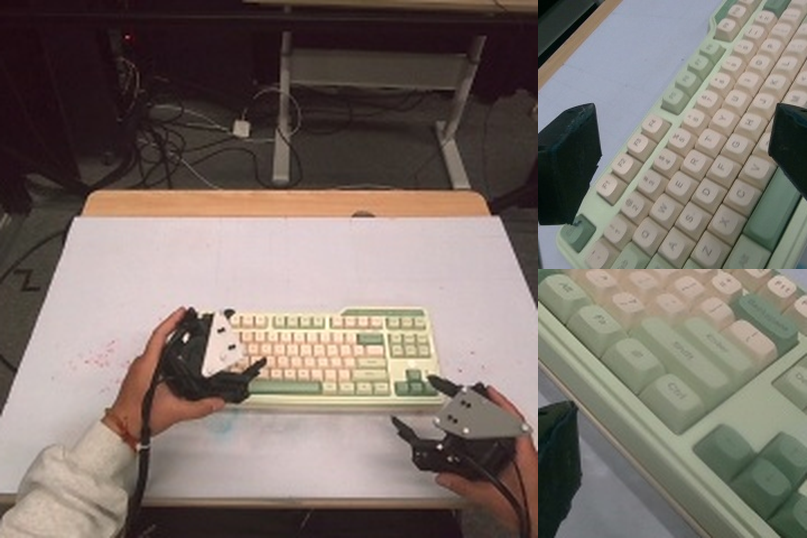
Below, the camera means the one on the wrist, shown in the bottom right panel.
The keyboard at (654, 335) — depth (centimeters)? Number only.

16.9

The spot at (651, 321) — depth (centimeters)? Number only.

17.3

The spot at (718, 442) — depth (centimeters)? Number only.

14.5

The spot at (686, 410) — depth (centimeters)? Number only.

14.9

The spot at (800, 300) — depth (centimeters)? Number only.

21.0

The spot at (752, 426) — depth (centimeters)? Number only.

16.2

